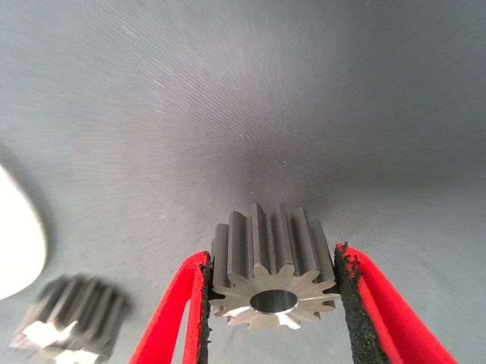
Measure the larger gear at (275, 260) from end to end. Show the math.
Real size ~ 4.1 cm
Opposite edges: (274, 329), (277, 208)
Size in the image = sqrt((277 - 274)**2 + (329 - 208)**2) = 121 px
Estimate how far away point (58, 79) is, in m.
0.102
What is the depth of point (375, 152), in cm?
12.1
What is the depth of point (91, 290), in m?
0.161
